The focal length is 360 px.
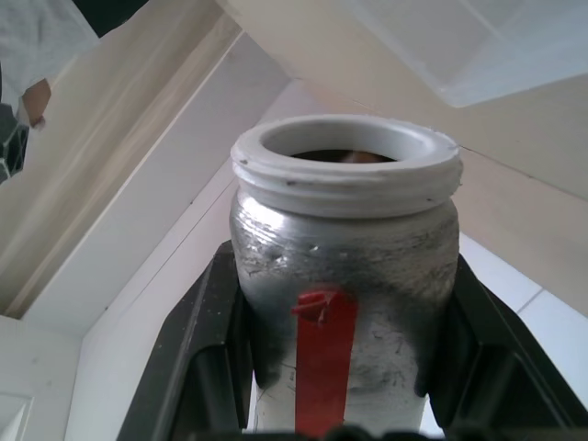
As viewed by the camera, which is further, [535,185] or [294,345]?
[535,185]

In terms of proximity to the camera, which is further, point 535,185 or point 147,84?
point 147,84

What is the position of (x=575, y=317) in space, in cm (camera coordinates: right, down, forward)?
(38.6, 13.1, 49.0)

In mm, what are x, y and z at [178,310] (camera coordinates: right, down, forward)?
(-21, 16, 66)

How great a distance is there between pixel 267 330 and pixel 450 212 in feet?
0.126

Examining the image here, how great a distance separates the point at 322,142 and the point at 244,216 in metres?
0.023

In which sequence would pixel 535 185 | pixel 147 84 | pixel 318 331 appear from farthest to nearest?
pixel 147 84 → pixel 535 185 → pixel 318 331

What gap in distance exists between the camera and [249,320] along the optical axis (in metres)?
0.069

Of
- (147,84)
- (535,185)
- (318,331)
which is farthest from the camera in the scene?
(147,84)

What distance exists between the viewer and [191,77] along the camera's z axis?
2.982 ft

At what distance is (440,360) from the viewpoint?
7.0 centimetres

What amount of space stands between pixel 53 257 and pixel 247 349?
47.37 inches

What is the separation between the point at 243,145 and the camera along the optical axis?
6.3 cm

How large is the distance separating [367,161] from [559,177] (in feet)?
0.647

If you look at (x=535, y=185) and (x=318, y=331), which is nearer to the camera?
(x=318, y=331)

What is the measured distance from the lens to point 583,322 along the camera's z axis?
18.97 inches

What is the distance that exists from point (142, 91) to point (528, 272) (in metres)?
0.895

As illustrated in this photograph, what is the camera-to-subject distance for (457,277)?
7.2 centimetres

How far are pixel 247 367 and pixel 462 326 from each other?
40 mm

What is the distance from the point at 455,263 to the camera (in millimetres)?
66

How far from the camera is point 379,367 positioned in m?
0.064

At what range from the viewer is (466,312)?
0.064 metres

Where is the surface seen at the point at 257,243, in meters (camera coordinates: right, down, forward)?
(-0.006, 0.004, 0.060)
